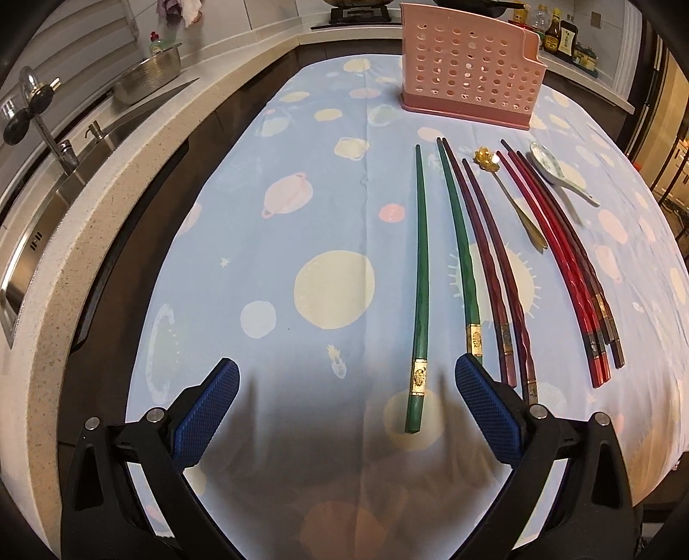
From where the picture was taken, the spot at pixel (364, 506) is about 0.099 m away.
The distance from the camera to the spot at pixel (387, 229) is 0.182 m.
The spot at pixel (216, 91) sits 0.303 m from the camera.
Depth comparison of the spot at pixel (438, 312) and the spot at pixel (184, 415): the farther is the spot at pixel (438, 312).
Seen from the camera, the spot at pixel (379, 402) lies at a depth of 0.128 m.
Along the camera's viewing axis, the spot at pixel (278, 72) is 0.501 m out.
